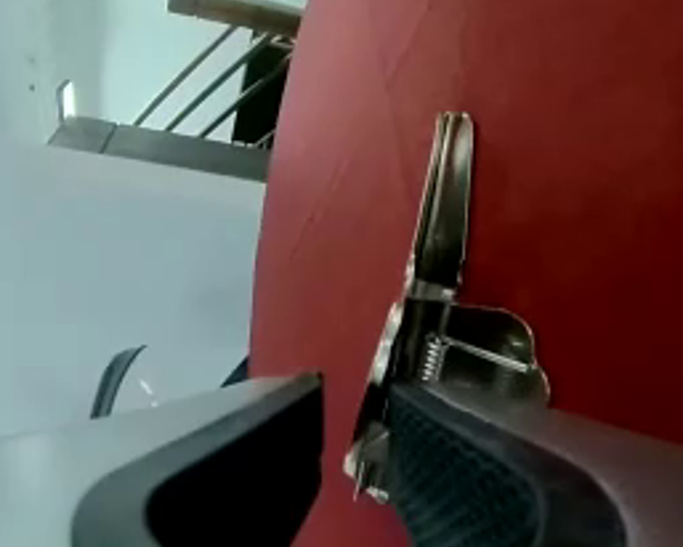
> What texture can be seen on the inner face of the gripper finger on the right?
It has a fine, grid-like textured pattern.
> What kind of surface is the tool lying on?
A smooth red surface
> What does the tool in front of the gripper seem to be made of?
It seems to be made of shiny metal.
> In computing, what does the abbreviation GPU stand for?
Graphics processing unit
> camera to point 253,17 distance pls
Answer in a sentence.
Point 253,17 sits 1818 mm from the camera.
